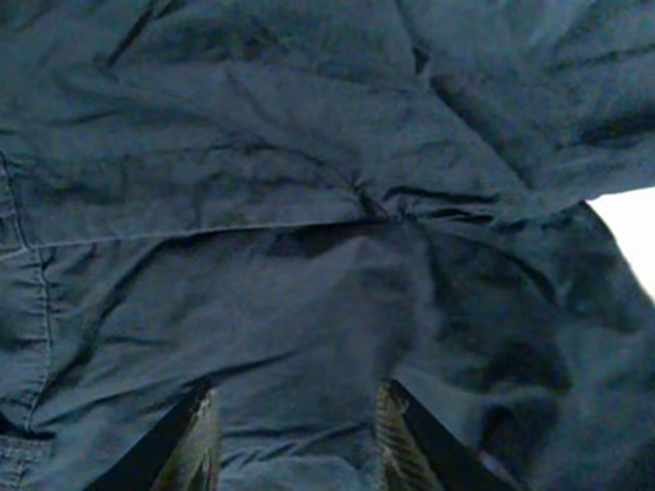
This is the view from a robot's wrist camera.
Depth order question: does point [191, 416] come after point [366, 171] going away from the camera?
no

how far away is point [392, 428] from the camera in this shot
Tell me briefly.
81 mm.

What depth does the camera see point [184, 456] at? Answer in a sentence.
Its depth is about 68 mm.

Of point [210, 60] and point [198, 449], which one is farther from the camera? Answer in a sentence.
I think point [210, 60].

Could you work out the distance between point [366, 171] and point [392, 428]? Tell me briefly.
Looks like 143 mm.

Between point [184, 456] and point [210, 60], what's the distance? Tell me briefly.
Just about 159 mm.

